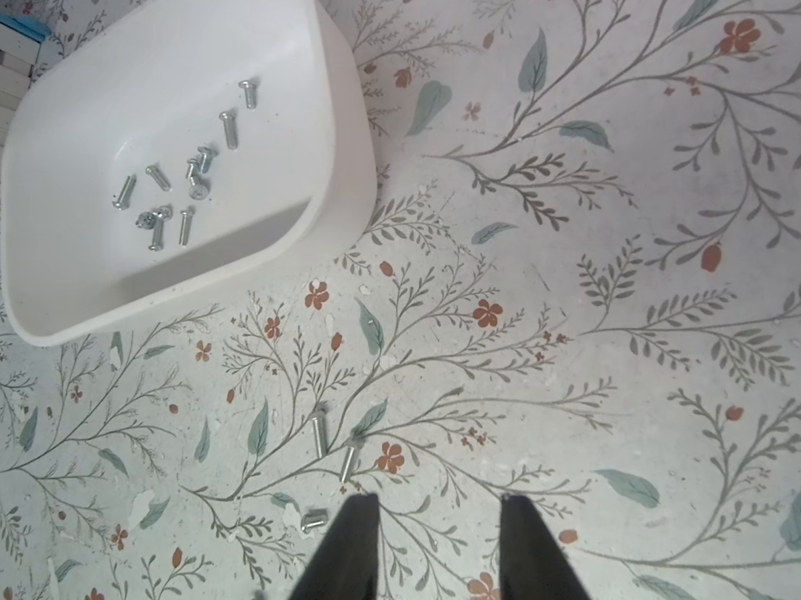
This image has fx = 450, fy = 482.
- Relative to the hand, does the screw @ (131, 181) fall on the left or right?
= left
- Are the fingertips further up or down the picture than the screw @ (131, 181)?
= down
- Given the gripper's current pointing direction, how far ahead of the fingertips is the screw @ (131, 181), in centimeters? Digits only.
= 26.0
